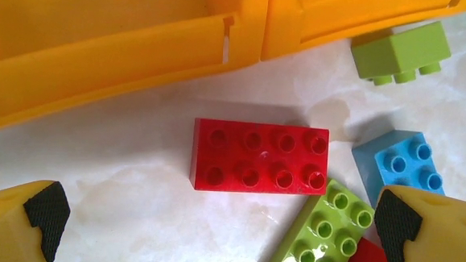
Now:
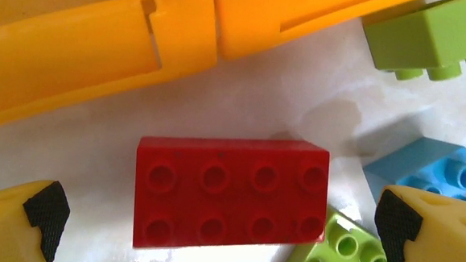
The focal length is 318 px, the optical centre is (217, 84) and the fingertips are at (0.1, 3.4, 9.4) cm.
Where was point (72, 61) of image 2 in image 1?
[175, 53]
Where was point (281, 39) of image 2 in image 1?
[299, 49]
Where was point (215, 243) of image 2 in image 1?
[252, 189]
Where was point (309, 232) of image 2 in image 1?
[316, 186]
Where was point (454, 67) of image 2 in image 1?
[410, 73]
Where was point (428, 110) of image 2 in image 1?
[398, 110]
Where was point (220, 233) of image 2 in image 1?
[256, 181]
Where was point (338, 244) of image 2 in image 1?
[335, 200]
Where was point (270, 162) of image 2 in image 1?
[290, 133]
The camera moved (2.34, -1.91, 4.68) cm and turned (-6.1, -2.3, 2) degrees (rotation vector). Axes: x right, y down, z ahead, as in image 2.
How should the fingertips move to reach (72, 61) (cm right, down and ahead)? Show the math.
Same point in image 1: (175, 53)
Lens distortion: small
Without the rotation = (175, 53) rotated by (6.1, 2.3, -2) degrees = (186, 20)
Disparity in x = 186 − 72 = 114 px
Pixels from centre = 186 − 217 = -31 px
Depth = (focal length × move right − pixels from centre × move ahead) ÷ disparity = (318 × 2.34 − (-31) × 4.68) ÷ 114 = (744.12 − (-145.08)) ÷ 114 = 889.2 ÷ 114 = 7.8 cm
Right of the camera = (x − centre x) × depth ÷ focal length = (72 − 217) × 7.8 ÷ 318 = -3.6 cm
Down from the camera = (y − centre y) × depth ÷ focal length = (61 − 84) × 7.8 ÷ 318 = -0.6 cm
From the fingertips = (right, down, depth) − fingertips = (-3.6, -0.6, 7.8) − (0.1, 3.4, 9.4) = (-3.7, -4.0, -1.6) cm
Would closing now pinch that exact spot? no
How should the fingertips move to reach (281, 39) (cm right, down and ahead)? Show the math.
Same point in image 1: (299, 49)
Lens distortion: small
Without the rotation = (299, 49) rotated by (6.1, 2.3, -2) degrees = (312, 10)
Disparity in x = 312 − 281 = 31 px
Pixels from centre = 312 − 217 = 95 px
Depth = (focal length × move right − pixels from centre × move ahead) ÷ disparity = (318 × 2.34 − 95 × 4.68) ÷ 31 = (744.12 − 444.6) ÷ 31 = 299.52 ÷ 31 = 9.7 cm
Right of the camera = (x − centre x) × depth ÷ focal length = (281 − 217) × 9.7 ÷ 318 = 2.0 cm
Down from the camera = (y − centre y) × depth ÷ focal length = (39 − 84) × 9.7 ÷ 318 = -1.4 cm
From the fingertips = (right, down, depth) − fingertips = (2.0, -1.4, 9.7) − (0.1, 3.4, 9.4) = (1.9, -4.8, 0.3) cm
Would closing now pinch that exact spot? no
